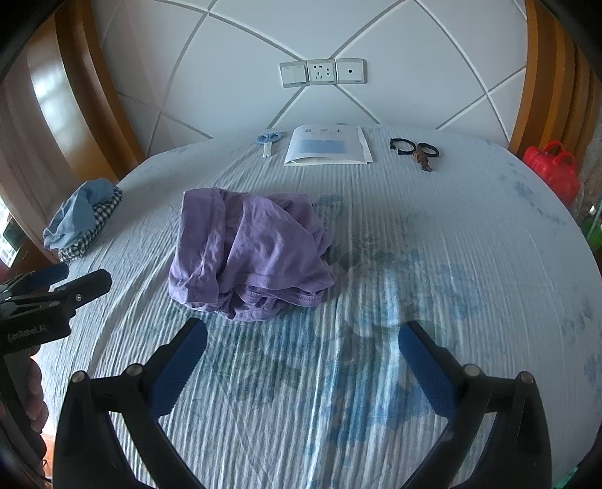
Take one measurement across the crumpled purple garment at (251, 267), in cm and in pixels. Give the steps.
True size ~ 14.8 cm
Edge pixels: (248, 321), (257, 195)
Size in pixels = sqrt((257 - 248)**2 + (321 - 195)**2) = 126 px
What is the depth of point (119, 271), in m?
0.34
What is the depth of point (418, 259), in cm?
27.9
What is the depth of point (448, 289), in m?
0.25
